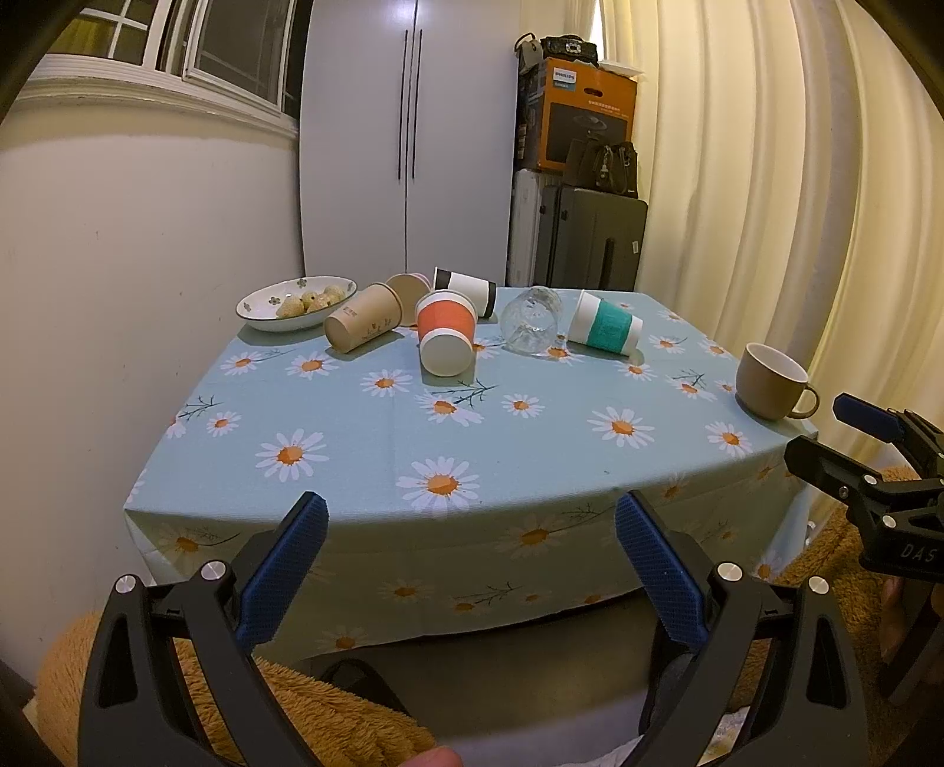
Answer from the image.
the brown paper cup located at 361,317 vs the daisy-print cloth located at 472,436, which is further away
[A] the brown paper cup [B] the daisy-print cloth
A
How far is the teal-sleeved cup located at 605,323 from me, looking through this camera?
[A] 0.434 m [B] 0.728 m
A
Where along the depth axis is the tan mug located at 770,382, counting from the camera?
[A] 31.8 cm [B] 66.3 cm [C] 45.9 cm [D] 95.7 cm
A
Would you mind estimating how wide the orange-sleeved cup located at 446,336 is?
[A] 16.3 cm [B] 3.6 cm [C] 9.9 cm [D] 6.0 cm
D
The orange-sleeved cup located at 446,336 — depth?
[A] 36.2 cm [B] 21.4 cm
A
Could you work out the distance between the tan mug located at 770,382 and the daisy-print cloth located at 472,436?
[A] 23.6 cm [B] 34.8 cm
B
